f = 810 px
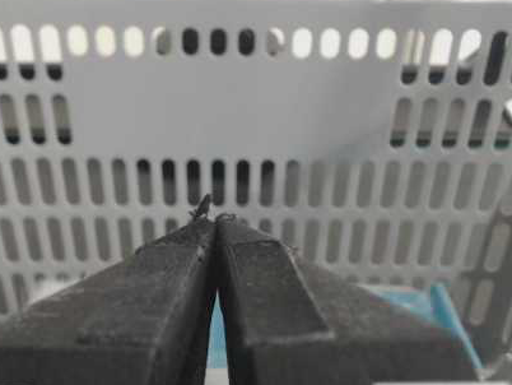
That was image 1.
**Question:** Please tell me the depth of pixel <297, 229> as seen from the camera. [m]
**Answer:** 0.572 metres.

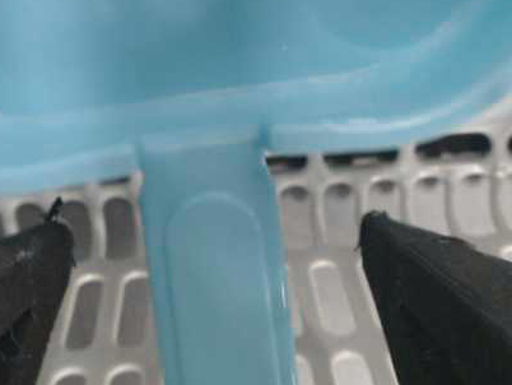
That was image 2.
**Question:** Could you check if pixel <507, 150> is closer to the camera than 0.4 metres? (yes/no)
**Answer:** Yes.

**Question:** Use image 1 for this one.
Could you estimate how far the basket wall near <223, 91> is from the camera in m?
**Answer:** 0.521 metres.

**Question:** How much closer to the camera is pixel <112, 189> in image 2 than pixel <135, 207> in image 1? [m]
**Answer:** 0.320 metres.

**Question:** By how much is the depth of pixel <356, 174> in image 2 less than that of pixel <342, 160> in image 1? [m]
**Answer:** 0.305 metres.

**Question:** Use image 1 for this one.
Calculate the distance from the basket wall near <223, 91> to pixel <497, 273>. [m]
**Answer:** 0.237 metres.

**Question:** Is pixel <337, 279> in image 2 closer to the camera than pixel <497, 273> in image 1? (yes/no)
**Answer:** Yes.

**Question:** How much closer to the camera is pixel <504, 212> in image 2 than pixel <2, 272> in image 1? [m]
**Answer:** 0.329 metres.

